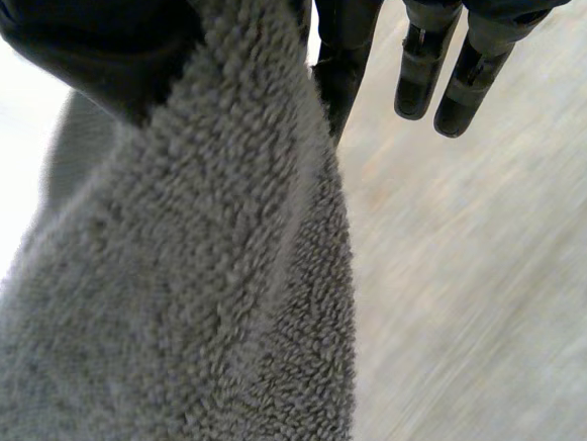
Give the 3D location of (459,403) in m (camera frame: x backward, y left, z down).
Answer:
(-0.519, -0.219, 0.241)

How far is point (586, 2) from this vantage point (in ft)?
1.979

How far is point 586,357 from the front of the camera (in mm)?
457

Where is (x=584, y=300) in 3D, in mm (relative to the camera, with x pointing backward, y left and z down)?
(-478, -353, 98)

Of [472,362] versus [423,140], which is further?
[423,140]

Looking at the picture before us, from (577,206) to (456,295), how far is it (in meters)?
0.194

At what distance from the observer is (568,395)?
0.455 meters

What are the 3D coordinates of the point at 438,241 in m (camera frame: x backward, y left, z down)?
(-0.613, -0.224, 0.032)

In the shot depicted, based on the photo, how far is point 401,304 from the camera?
0.613 meters

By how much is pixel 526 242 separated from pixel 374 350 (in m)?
0.269

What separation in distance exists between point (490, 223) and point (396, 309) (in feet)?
0.618

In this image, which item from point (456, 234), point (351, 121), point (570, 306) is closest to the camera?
point (570, 306)

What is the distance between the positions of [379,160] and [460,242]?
221 mm

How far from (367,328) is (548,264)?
0.270 metres

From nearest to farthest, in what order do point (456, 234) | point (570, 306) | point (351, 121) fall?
1. point (570, 306)
2. point (456, 234)
3. point (351, 121)

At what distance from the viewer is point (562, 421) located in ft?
1.478

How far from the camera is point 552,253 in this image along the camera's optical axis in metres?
0.516

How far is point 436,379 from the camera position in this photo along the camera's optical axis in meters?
0.545

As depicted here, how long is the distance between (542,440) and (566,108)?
444 millimetres

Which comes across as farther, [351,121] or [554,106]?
[351,121]

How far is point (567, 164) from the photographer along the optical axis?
1.779 ft

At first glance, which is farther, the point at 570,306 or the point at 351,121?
the point at 351,121

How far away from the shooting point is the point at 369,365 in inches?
23.98
